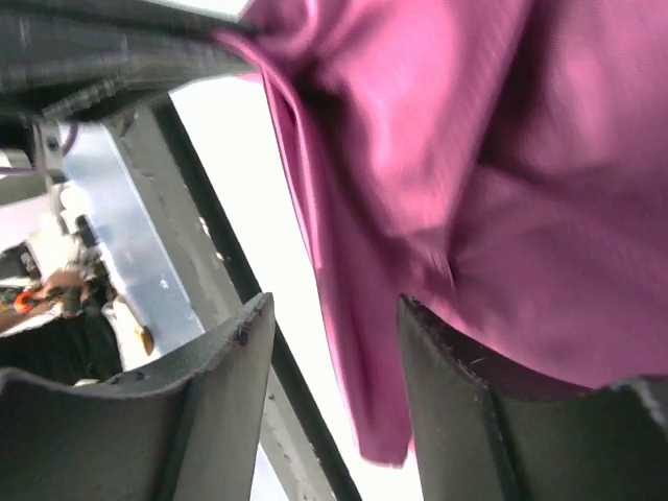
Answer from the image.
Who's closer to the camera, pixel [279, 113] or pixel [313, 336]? Pixel [279, 113] sits closer.
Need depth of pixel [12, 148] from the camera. Depth: 15.7 centimeters.
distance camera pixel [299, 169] Estimated at 15.5 centimeters.
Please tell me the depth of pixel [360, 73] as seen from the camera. 13.4 centimeters from the camera.
